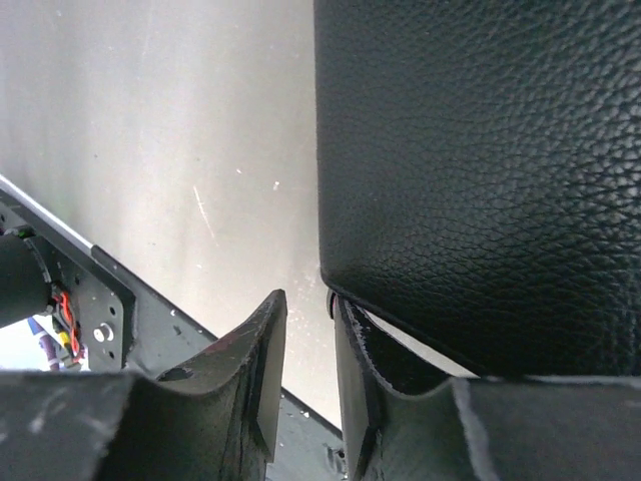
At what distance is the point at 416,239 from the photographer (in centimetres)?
11.9

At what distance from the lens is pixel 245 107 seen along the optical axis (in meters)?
0.165

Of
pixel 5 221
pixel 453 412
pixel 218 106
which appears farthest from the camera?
pixel 5 221

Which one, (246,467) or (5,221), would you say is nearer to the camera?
(246,467)

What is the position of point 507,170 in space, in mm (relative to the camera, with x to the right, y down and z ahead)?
(47, -18, 98)

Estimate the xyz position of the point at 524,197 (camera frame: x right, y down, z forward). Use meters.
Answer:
(0.051, -0.011, 0.097)

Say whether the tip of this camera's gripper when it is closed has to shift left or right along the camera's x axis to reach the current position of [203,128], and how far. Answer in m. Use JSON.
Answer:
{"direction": "left", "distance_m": 0.050}

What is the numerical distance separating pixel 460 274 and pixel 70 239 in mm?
274

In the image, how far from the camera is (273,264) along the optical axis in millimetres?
182

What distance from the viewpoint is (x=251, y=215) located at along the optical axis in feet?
0.593

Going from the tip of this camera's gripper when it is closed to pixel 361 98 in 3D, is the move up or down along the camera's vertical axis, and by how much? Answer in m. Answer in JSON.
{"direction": "up", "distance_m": 0.066}

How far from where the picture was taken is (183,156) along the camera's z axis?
0.635 feet

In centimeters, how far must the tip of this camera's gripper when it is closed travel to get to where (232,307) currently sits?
7.2

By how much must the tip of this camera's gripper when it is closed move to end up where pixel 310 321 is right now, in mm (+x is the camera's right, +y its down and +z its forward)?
(-1, 15, 31)

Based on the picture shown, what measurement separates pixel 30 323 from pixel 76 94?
0.789ft

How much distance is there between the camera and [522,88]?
93 mm

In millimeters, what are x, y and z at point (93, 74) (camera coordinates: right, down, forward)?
(-124, -93, 213)

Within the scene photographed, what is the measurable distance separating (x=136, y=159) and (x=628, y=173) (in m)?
0.214

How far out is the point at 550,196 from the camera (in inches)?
3.67

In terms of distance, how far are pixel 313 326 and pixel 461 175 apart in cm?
10.2

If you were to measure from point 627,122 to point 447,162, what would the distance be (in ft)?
0.130

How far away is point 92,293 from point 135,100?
0.134 m

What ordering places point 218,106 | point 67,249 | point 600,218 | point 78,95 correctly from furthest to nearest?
point 67,249, point 78,95, point 218,106, point 600,218

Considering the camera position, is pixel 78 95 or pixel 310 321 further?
pixel 78 95

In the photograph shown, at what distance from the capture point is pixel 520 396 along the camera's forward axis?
33 millimetres

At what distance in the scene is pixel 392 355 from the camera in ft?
0.285
